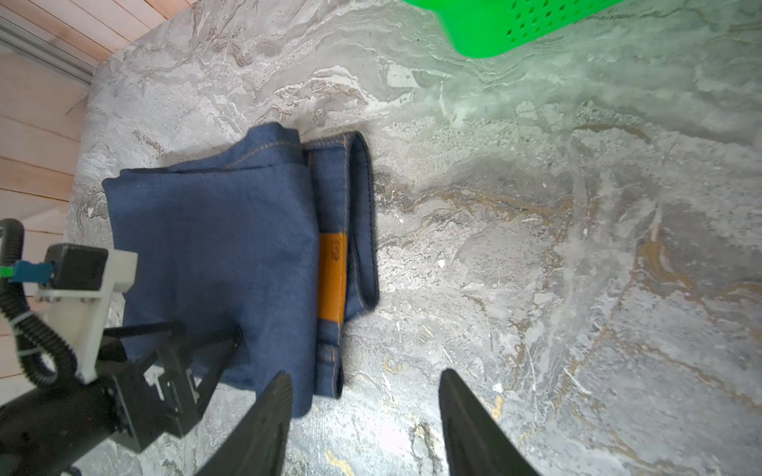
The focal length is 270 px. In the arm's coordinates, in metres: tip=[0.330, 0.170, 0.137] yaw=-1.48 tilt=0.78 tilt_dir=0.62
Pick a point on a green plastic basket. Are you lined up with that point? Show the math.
Green plastic basket: pixel (488, 27)
Going straight down, the gripper lands at: (432, 332)
Error right in the picture ≈ 0.056 m
Error up in the picture ≈ 0.183 m
Picture right, in the arm's axes = (cos(yaw), sin(yaw)) = (cos(-1.48), sin(-1.48)) = (0.091, -0.996)
Picture up, in the arm's axes = (-sin(yaw), cos(yaw)) = (0.996, 0.091)
Move = error right × picture right + error up × picture up = 0.056 × (0.091, -0.996) + 0.183 × (0.996, 0.091) = (0.187, -0.039) m
Target = tip + move = (0.330, 0.170) + (0.187, -0.039) = (0.517, 0.131) m
Length of the move = √(0.187² + (-0.039)²) = 0.191 m
Lined up (within 0.02 m)? 0.191 ≥ 0.02, so no
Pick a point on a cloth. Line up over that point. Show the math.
Cloth: pixel (220, 220)
Going straight down, the gripper lands at: (432, 332)
Error right in the picture ≈ -0.196 m
Error up in the picture ≈ 0.095 m
Picture right, in the arm's axes = (cos(yaw), sin(yaw)) = (cos(-1.48), sin(-1.48)) = (0.091, -0.996)
Picture up, in the arm's axes = (-sin(yaw), cos(yaw)) = (0.996, 0.091)
Move = error right × picture right + error up × picture up = -0.196 × (0.091, -0.996) + 0.095 × (0.996, 0.091) = (0.077, 0.204) m
Target = tip + move = (0.330, 0.170) + (0.077, 0.204) = (0.407, 0.374) m
Length of the move = √(0.077² + 0.204²) = 0.218 m
Lined up already (within 0.02 m)? 0.218 ≥ 0.02, so no
